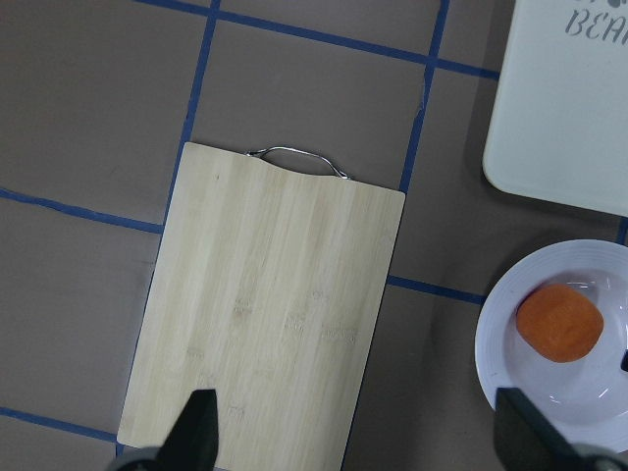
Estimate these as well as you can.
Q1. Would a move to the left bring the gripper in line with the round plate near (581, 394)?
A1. No.

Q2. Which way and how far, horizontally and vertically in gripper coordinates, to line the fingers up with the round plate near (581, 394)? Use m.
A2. 0.272 to the right, 0.150 down

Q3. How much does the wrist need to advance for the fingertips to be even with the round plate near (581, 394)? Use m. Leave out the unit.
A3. 0.319

